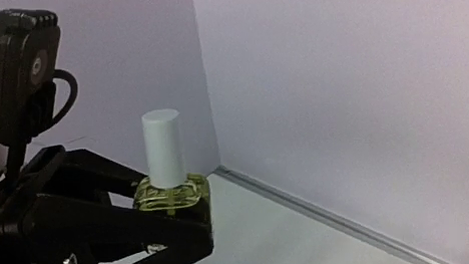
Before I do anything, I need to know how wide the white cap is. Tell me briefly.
Something like 1.4 cm.

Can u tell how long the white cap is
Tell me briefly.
Roughly 3.3 cm.

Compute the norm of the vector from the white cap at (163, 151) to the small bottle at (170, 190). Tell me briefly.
Somewhere around 2.0 cm.

